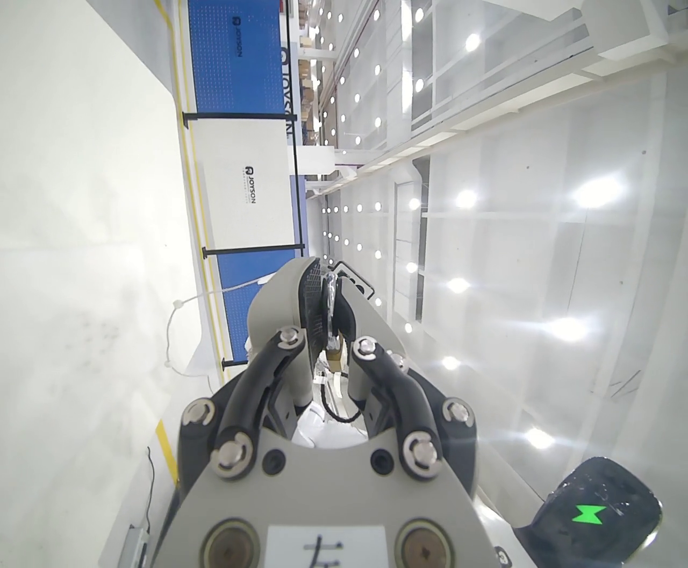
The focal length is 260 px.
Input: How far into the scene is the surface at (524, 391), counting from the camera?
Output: roughly 534.4 centimetres
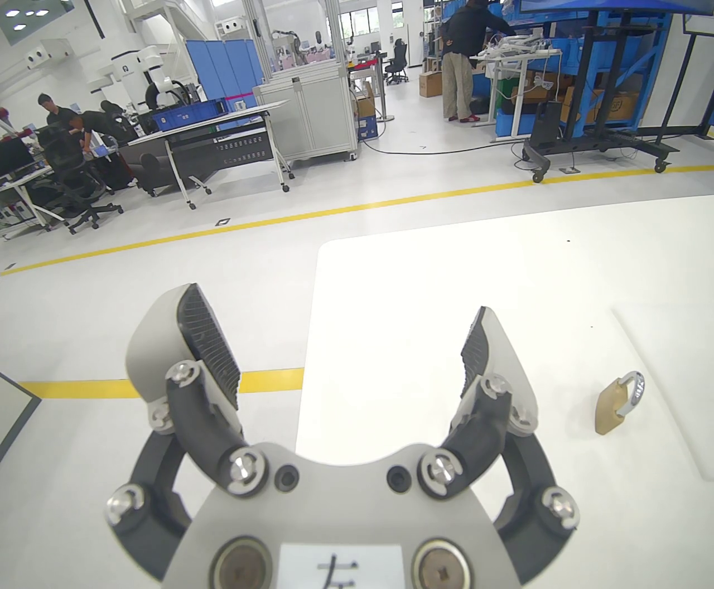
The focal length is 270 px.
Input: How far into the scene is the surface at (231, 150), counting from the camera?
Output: roughly 244.7 centimetres
